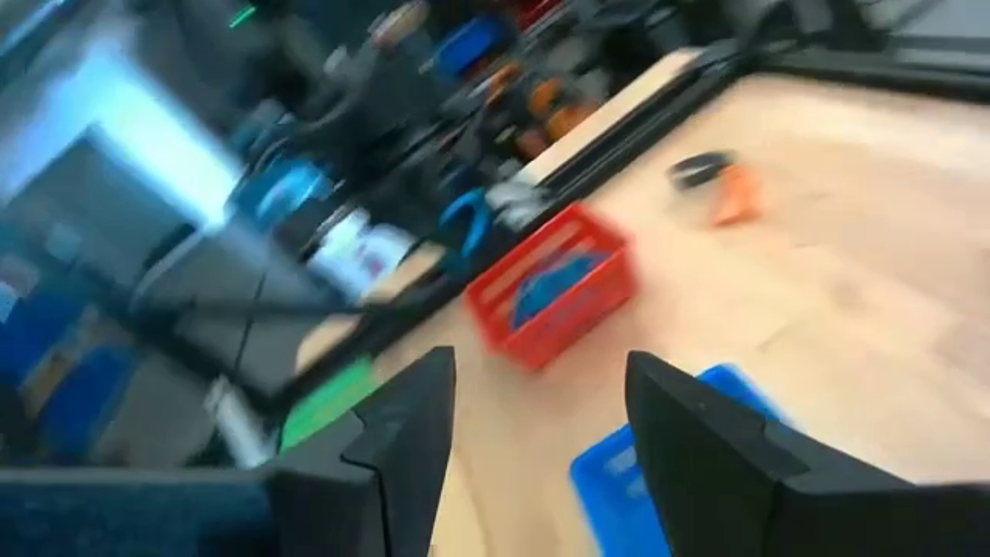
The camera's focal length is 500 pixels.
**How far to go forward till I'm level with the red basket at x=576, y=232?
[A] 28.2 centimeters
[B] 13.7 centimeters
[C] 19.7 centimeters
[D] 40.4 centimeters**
[D]

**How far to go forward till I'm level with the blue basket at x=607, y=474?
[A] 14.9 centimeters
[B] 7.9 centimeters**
[A]

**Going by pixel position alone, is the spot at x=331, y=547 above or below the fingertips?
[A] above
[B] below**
[B]

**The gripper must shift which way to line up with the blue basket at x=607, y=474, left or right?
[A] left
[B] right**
[B]

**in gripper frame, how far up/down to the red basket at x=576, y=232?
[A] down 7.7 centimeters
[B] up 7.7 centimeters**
[A]

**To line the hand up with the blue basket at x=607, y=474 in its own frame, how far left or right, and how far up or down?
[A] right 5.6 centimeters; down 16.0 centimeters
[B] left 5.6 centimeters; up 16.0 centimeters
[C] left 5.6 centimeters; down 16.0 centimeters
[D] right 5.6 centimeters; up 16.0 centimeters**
[A]

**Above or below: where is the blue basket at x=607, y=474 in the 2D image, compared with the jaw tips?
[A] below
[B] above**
[A]

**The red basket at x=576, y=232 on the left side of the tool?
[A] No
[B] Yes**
[A]

